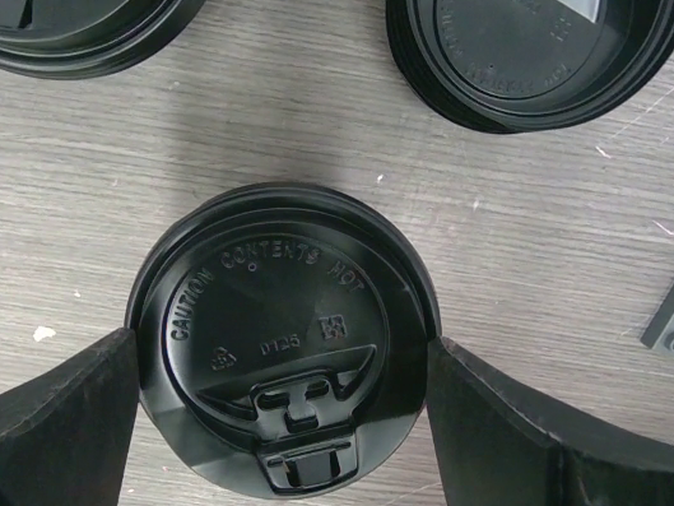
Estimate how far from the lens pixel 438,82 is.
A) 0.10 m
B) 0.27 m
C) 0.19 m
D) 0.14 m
C) 0.19 m
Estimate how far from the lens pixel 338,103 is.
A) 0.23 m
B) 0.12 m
A) 0.23 m
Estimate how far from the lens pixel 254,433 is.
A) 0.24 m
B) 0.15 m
B) 0.15 m
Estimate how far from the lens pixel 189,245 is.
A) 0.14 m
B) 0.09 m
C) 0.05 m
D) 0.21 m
A) 0.14 m
